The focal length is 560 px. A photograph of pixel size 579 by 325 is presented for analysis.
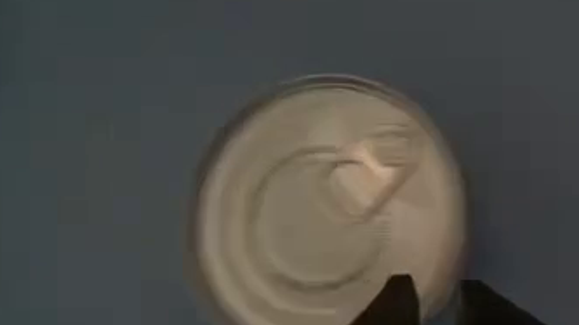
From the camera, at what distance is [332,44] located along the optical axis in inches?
8.23

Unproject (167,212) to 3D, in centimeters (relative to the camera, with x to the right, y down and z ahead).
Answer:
(-4.4, 1.9, 22.2)

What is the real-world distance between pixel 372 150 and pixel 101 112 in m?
0.15

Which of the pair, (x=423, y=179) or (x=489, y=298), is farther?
(x=423, y=179)

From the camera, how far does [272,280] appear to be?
13.6 cm

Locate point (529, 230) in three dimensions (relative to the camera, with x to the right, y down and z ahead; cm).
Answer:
(7.5, 2.1, 16.7)

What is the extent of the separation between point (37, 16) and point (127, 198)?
3.81 inches

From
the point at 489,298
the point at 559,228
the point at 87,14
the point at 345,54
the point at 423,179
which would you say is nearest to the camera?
the point at 489,298

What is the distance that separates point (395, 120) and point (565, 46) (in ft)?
0.27

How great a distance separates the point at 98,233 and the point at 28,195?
39mm

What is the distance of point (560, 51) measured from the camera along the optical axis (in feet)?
0.57

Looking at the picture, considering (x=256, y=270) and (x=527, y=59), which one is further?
(x=527, y=59)

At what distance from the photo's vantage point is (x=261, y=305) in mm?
136

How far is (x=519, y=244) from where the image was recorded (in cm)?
16.7

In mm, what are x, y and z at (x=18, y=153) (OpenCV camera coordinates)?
(-110, -3, 257)

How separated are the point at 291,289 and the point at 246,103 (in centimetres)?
10.0

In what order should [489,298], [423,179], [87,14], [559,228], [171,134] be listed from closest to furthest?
[489,298] → [423,179] → [559,228] → [171,134] → [87,14]

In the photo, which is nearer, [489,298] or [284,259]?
[489,298]

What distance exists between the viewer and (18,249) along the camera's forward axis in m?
0.25

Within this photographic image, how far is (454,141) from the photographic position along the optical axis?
183mm

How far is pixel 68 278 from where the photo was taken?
0.23 meters

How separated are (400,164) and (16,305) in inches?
7.14

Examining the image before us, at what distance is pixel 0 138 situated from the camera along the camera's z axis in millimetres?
263
